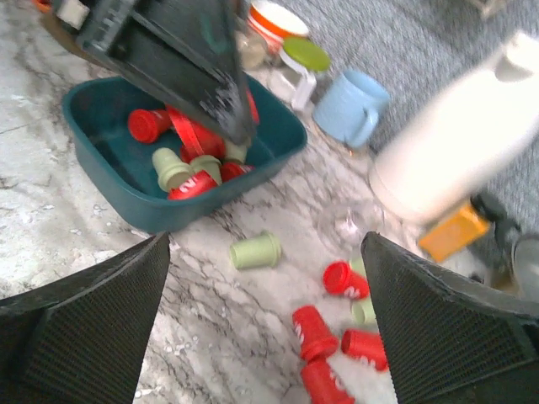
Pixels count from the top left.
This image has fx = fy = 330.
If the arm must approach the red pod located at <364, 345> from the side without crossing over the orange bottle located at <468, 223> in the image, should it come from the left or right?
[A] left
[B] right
A

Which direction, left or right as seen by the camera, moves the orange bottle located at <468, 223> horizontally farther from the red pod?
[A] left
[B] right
B

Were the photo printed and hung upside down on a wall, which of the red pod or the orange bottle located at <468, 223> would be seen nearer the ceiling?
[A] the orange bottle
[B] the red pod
B

